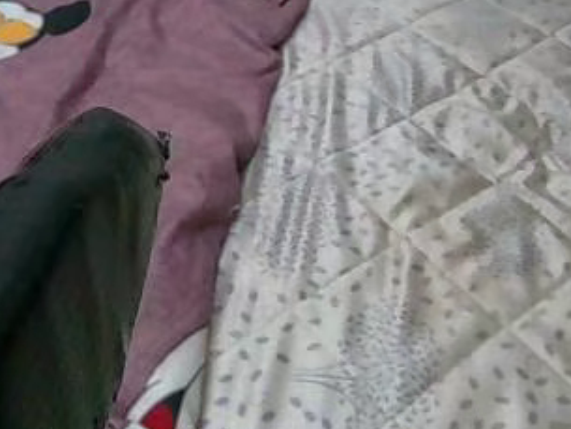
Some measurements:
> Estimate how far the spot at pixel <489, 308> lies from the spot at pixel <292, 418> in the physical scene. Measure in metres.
Just about 0.146 m.
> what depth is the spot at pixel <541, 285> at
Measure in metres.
Close to 0.508 m.
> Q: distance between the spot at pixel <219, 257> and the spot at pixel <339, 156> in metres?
approx 0.131 m
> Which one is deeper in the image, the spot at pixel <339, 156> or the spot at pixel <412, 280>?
That would be the spot at pixel <339, 156>.
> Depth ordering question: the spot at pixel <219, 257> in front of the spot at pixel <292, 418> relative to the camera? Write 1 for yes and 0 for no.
0
